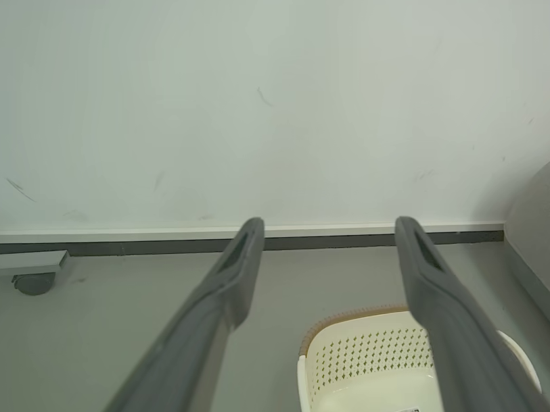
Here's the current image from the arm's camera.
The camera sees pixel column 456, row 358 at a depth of 0.069 meters.
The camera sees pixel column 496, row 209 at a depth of 0.739 meters.
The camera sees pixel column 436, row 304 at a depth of 0.082 meters.
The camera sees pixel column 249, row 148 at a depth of 0.634 meters.
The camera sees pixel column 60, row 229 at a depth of 0.698 meters.
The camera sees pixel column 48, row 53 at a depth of 0.539 meters.
